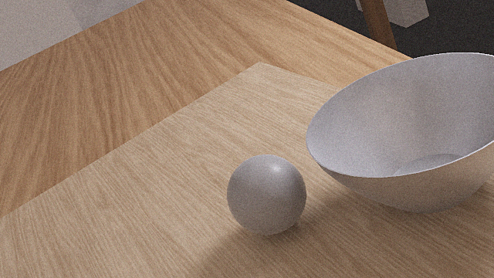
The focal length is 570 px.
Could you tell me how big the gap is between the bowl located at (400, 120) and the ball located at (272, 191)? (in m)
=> 0.022
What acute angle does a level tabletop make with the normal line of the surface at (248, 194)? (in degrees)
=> 40
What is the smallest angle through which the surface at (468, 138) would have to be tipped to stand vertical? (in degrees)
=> 40
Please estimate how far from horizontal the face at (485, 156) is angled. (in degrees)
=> 72
